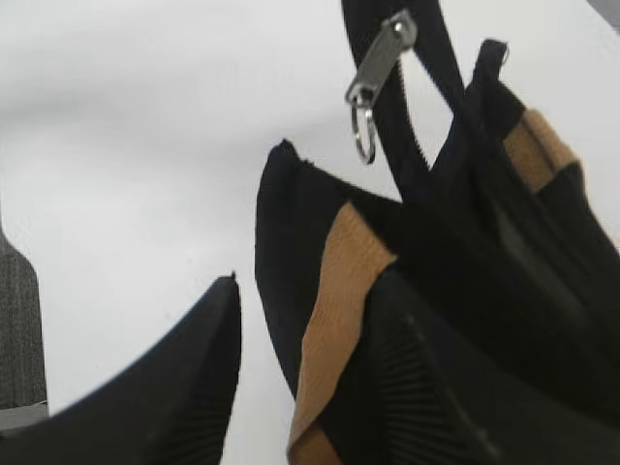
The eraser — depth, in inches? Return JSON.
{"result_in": null}
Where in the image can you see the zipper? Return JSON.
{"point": [380, 60]}
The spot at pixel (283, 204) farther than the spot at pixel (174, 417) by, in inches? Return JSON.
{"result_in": 6.0}
